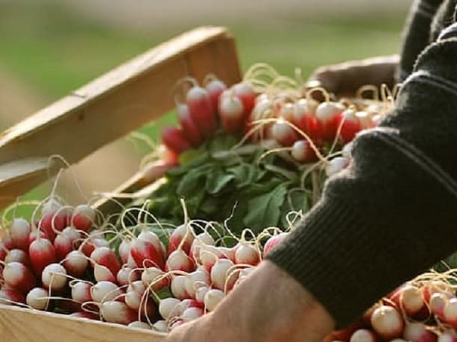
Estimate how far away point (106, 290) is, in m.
2.147
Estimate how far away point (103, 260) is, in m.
2.186
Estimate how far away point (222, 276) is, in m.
2.080
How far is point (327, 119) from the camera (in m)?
2.340
